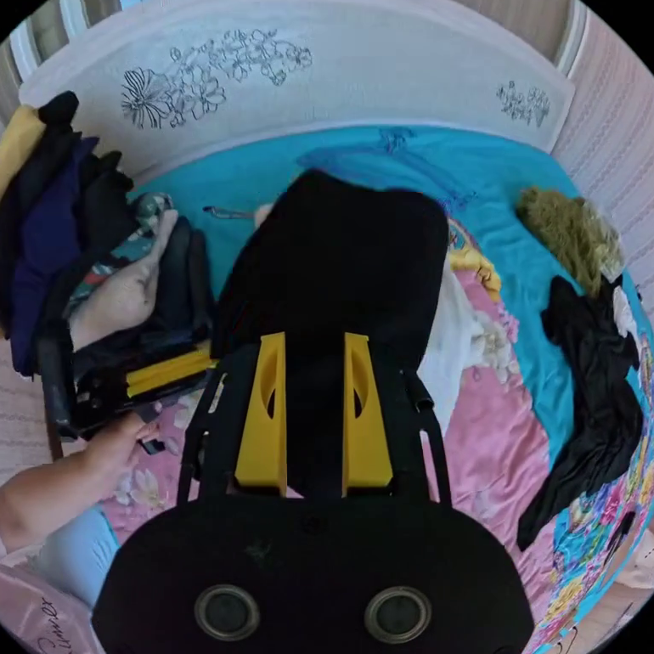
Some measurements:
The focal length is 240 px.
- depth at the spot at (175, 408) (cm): 34.1
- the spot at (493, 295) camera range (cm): 44.8
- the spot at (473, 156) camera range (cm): 62.3
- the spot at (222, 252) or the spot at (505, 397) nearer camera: spot at (505, 397)
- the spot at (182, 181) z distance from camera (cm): 51.8
